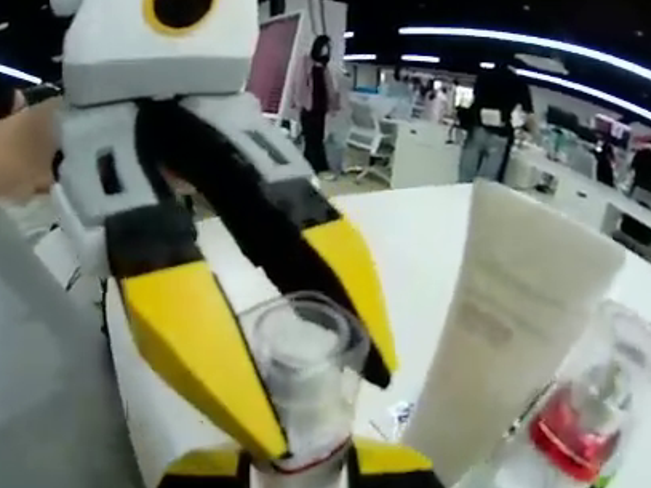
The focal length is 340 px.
<question>What's the 3D distance the spot at pixel (103, 117) to the spot at pixel (247, 37)? Report lengths in centimetres.</question>
<answer>6.3 cm</answer>
<question>Tell me the distance from the viewpoint to the spot at pixel (335, 26). Report lengths in centimetres.</question>
<answer>405.8 cm</answer>
<question>Let me check the distance from the spot at pixel (331, 116) to the spot at pixel (133, 308). Report lengths in centimetres.</question>
<answer>366.3 cm</answer>
<question>Estimate the distance between the camera and the spot at pixel (247, 37). Report lengths in centimetres.</question>
<answer>11.4 cm</answer>
<question>How far back from the lens is the spot at pixel (418, 479)? Report lengths in centimetres.</question>
<answer>6.8 cm</answer>
<question>which one closer to camera, the spot at pixel (133, 308) or the spot at pixel (103, 117)?</question>
<answer>the spot at pixel (133, 308)</answer>
